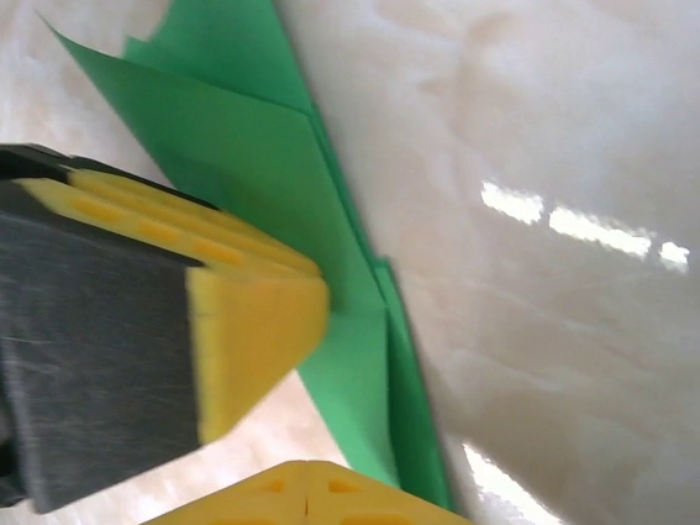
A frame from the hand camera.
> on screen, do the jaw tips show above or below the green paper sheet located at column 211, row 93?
below
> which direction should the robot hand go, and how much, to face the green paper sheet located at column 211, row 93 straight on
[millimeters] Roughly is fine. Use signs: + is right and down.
(-26, -66)
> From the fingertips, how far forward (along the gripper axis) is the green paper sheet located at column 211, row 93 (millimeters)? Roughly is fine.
73
